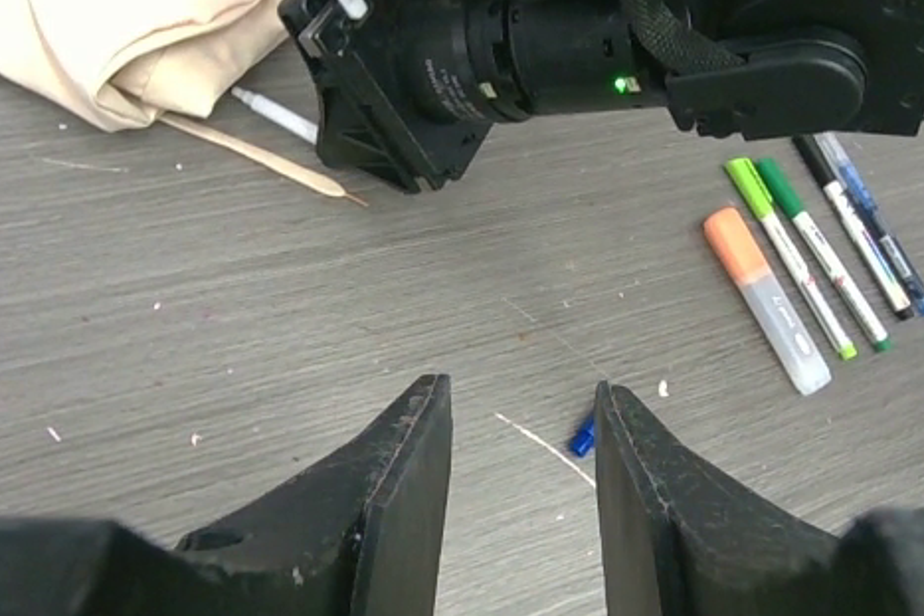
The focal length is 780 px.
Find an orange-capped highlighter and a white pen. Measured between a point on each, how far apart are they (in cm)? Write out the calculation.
Orange-capped highlighter: pixel (739, 252), depth ≈ 45.2 cm
White pen: pixel (788, 201), depth ≈ 48.7 cm
Gap in the image plane ≈ 5.4 cm
Depth gap = 48.7 - 45.2 = 3.5 cm
Total distance = sqrt(gap in the image plane^2 + depth gap^2) = sqrt(5.4^2 + 3.5^2) = 6.4 cm
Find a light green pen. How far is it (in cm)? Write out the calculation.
Pixel: (742, 171)
Opposite edges: (735, 159), (853, 356)
Size in pixels = sqrt((853 - 735)^2 + (356 - 159)^2) = 230 px
Real size ≈ 14.0 cm
Depth = focal length * real size / size in pixels = 780 * 14.0 / 230 = 47.5 cm
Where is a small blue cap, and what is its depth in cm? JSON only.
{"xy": [580, 438], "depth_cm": 39.8}
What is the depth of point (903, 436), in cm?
46.9
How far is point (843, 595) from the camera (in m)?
0.04
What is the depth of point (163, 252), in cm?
36.8
